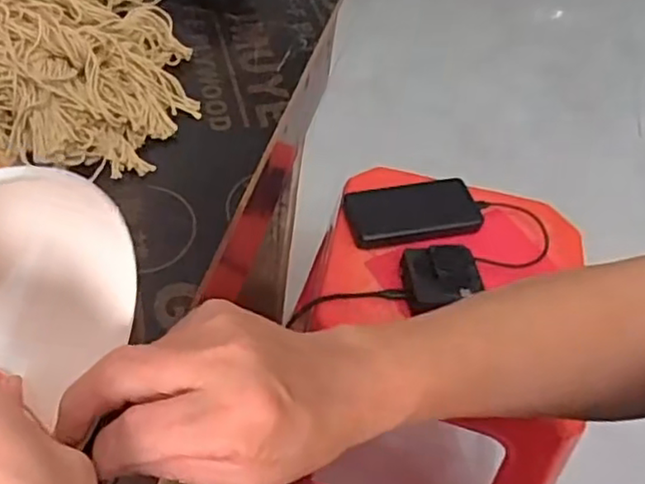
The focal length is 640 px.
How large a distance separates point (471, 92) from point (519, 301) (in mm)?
2069

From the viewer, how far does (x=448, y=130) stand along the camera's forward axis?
2172mm

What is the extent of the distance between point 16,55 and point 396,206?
0.560 meters

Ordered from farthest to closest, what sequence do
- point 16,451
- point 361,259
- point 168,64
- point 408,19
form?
1. point 408,19
2. point 361,259
3. point 168,64
4. point 16,451

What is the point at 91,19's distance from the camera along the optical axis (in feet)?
1.348

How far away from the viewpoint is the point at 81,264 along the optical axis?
0.272 m

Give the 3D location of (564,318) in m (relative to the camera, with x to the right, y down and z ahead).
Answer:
(0.120, 0.036, 0.366)

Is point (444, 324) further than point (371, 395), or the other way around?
point (444, 324)

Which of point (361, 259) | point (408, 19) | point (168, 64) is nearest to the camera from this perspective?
point (168, 64)

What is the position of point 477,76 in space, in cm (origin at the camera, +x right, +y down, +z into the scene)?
(53.0, -58.4, 233.4)

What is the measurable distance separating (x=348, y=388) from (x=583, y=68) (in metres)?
2.382

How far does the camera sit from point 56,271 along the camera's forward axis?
0.278 m

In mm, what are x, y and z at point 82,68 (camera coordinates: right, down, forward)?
(-152, -110, 385)

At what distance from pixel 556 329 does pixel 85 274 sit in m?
0.238

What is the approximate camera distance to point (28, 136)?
0.360 metres

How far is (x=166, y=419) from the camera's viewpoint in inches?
9.87

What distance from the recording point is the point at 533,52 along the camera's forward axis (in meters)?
2.385

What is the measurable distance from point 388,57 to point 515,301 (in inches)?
77.89

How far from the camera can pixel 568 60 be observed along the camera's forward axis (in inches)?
94.56

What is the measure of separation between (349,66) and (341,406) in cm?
198.3

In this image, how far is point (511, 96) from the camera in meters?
2.335

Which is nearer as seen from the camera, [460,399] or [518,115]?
[460,399]

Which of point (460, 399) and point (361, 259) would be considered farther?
point (361, 259)
